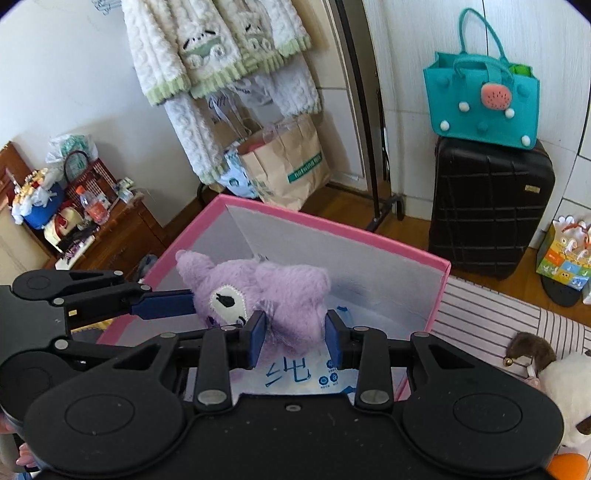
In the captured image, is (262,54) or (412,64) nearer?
(412,64)

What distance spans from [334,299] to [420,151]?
2.701 feet

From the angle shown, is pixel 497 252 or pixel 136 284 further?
pixel 497 252

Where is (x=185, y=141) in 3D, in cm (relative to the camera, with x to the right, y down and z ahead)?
(-34.4, -37.1, 79.0)

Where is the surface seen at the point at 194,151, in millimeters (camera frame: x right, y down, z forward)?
(-322, -342, 818)

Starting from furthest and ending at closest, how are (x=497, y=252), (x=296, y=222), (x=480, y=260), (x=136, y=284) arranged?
(x=480, y=260) > (x=497, y=252) > (x=296, y=222) > (x=136, y=284)

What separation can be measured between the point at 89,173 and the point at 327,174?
1024mm

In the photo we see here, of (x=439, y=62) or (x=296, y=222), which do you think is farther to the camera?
(x=439, y=62)

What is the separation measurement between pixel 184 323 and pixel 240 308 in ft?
0.422

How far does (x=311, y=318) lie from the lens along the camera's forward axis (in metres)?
0.143

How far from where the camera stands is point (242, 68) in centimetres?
67.6

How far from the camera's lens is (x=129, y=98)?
97.8 centimetres

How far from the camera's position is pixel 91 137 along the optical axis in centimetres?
87.9

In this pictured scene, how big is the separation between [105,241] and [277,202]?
0.703 metres

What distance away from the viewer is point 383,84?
729 millimetres

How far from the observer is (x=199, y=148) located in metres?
0.811

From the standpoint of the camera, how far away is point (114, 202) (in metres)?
0.906

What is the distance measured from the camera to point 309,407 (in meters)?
0.055

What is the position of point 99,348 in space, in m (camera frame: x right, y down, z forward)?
(-0.090, 0.043, 0.100)

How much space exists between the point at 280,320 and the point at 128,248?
1019 millimetres

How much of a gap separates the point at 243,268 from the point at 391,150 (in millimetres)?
946

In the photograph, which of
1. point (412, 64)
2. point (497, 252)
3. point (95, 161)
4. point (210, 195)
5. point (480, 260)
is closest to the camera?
point (412, 64)

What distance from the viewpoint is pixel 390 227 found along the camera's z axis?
1118 mm
